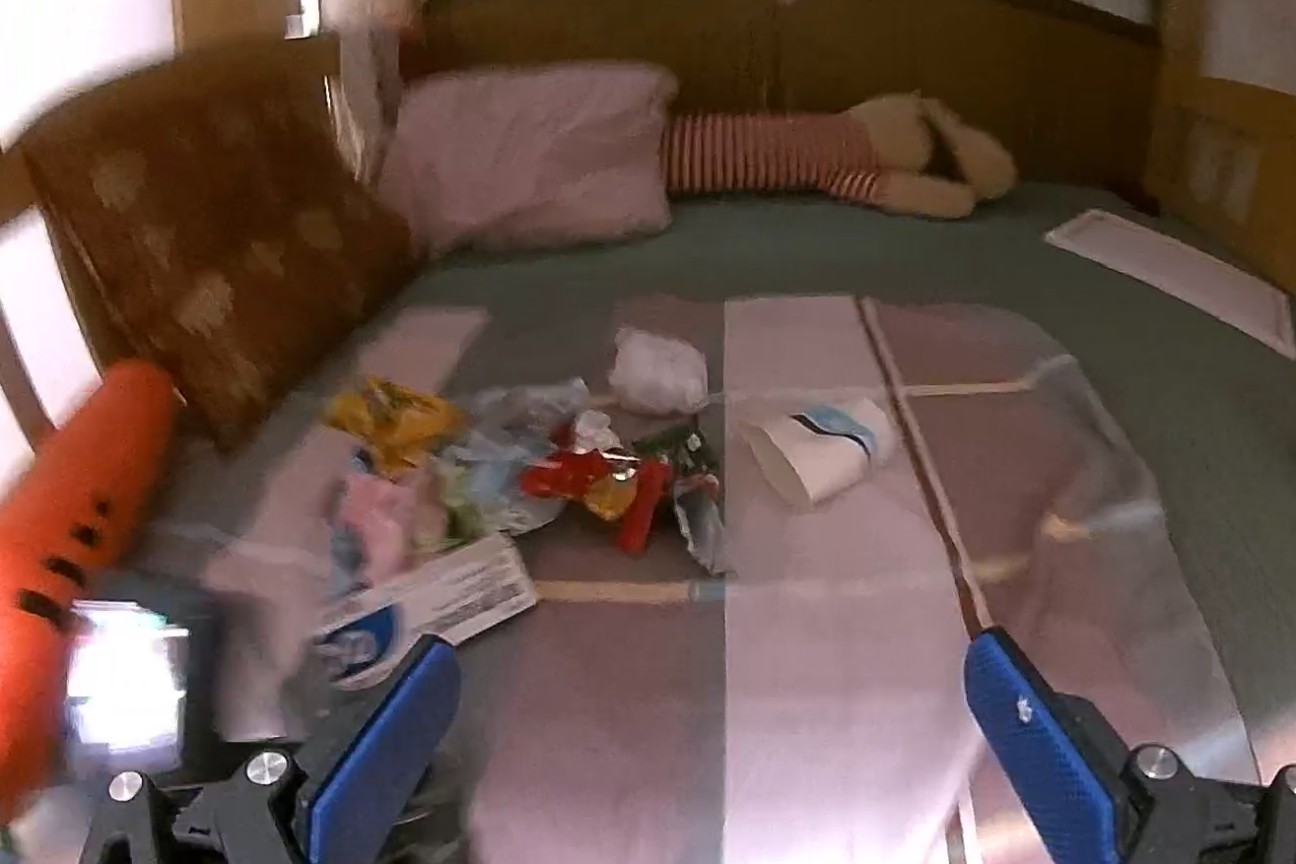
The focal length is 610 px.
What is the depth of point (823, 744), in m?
0.28
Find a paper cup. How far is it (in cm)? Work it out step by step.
Position in the image: (813, 453)
Opposite edges: (765, 473), (885, 413)
Apparent span = sqrt((885 - 765)**2 + (473 - 413)**2) = 134 px
Actual span ~ 9.5 cm
Distance = focal length * actual span / apparent span = 610 * 9.5 / 134 = 43.2 cm
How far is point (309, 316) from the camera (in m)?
0.55
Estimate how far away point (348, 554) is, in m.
0.36
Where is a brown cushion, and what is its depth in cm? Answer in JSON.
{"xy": [249, 182], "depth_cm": 49.9}
